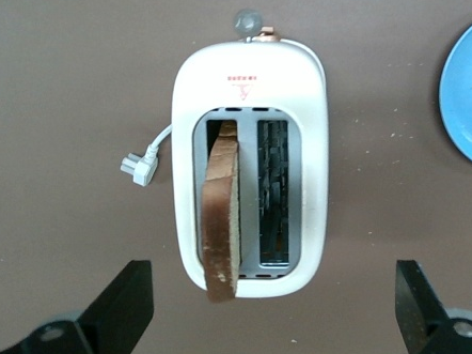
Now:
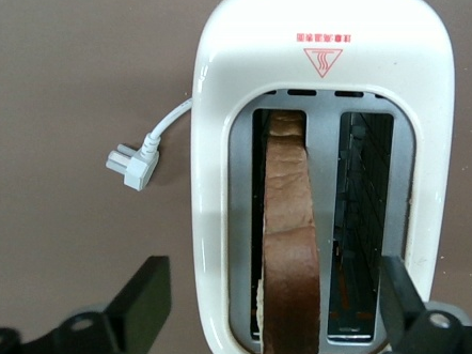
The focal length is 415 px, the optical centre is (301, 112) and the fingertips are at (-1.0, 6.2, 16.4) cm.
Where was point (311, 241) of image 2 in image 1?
[227, 183]
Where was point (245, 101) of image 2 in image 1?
[200, 115]
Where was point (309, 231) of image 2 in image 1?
[227, 179]
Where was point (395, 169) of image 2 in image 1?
[291, 153]
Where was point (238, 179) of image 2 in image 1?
[199, 162]
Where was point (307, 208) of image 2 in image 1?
[228, 169]
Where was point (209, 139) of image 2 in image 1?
[181, 139]
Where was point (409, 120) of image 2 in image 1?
[296, 123]
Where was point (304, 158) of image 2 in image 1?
[235, 147]
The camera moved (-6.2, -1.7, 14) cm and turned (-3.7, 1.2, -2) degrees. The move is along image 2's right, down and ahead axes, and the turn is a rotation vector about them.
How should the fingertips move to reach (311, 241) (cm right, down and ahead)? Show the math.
Match in image 1: (227, 183)
Lens distortion: small
Corrected for the turn = (227, 183) rotated by (3.7, -1.2, 2) degrees = (217, 153)
Disparity in x = 217 − 311 = -94 px
Pixels from centre = 217 − 301 = -84 px
Depth = (focal length × move right − pixels from centre × move ahead) ÷ disparity = (415 × (-6.2) − (-84) × 14) ÷ (-94) = (-2573 − (-1176)) ÷ (-94) = -1397 ÷ (-94) = 14.9 cm
Right of the camera = (x − centre x) × depth ÷ focal length = (311 − 301) × 14.9 ÷ 415 = 0.4 cm
Down from the camera = (y − centre y) × depth ÷ focal length = (241 − 112) × 14.9 ÷ 415 = 4.6 cm
From the fingertips = (right, down, depth) − fingertips = (0.4, 4.6, 14.9) − (-1.0, 6.2, 16.4) = (1.4, -1.6, -1.5) cm
Is that point where the fingertips would close? maybe
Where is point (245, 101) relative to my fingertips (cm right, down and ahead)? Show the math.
Match in image 1: (200, 115)
Lens distortion: small
Corrected for the turn = (200, 115) rotated by (3.7, -1.2, 2) degrees = (191, 84)
Disparity in x = 191 − 245 = -54 px
Pixels from centre = 191 − 301 = -110 px
Depth = (focal length × move right − pixels from centre × move ahead) ÷ disparity = (415 × (-6.2) − (-110) × 14) ÷ (-54) = (-2573 − (-1540)) ÷ (-54) = -1033 ÷ (-54) = 19.1 cm
Right of the camera = (x − centre x) × depth ÷ focal length = (245 − 301) × 19.1 ÷ 415 = -2.6 cm
Down from the camera = (y − centre y) × depth ÷ focal length = (101 − 112) × 19.1 ÷ 415 = -0.5 cm
From the fingertips = (right, down, depth) − fingertips = (-2.6, -0.5, 19.1) − (-1.0, 6.2, 16.4) = (-1.6, -6.7, 2.7) cm
Is that point where the fingertips would close? no
